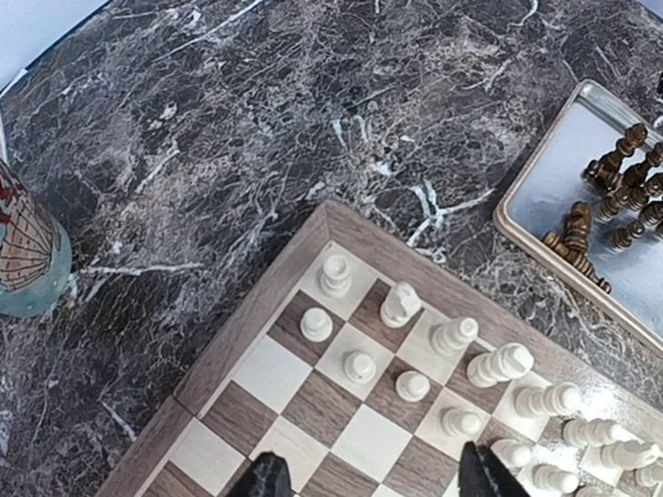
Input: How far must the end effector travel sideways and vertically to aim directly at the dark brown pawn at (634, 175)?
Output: right 20.0 cm, up 0.4 cm
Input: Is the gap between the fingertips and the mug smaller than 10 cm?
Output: no
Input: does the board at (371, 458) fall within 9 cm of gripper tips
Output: no
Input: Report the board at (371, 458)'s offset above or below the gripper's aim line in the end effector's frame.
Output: down 10.0 cm
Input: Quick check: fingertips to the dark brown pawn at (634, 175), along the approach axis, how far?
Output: 22.8 cm
